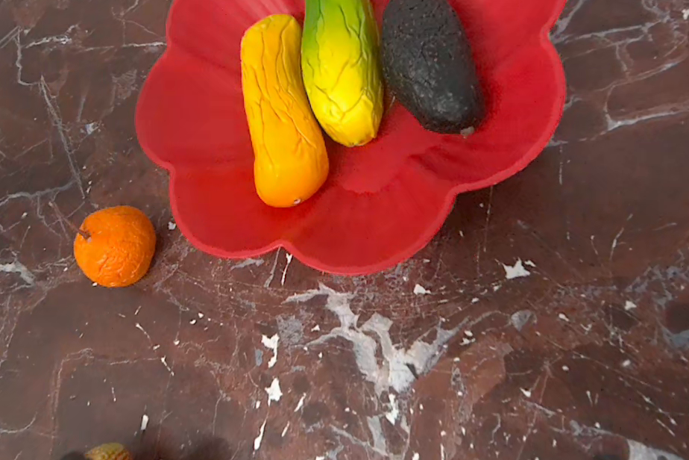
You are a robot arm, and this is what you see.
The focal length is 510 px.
(1) Were the photo reflected across its vertical midline, where would the tangerine at (113, 246) end up, right or left?
Solution: Right.
(2) If objects are stored in an array ordered by image column, with index 0 at the left, which gets index 0: the yellow fruit at (280, 110) or the tangerine at (113, 246)?
Solution: The tangerine.
(3) With a gradient filter shading the upper part of the frame, which of the yellow fruit at (280, 110) or the tangerine at (113, 246) receives heavier shading?
Solution: The yellow fruit.
